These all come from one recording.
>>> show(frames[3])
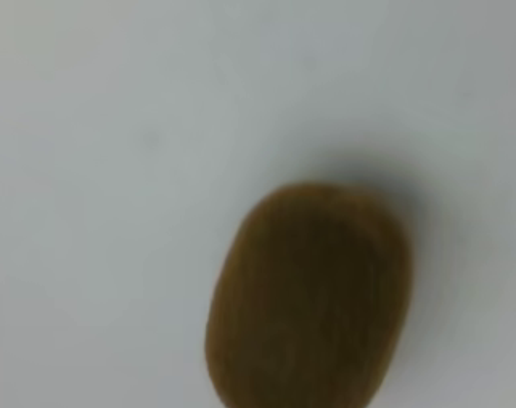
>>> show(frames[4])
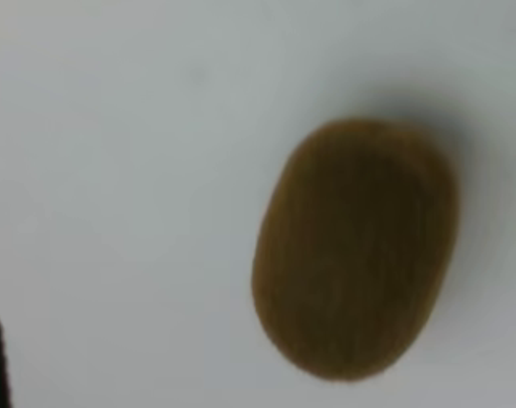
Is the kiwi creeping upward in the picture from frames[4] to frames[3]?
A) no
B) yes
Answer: A
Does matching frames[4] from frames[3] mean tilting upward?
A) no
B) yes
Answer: A
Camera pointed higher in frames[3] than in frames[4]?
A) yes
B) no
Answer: A
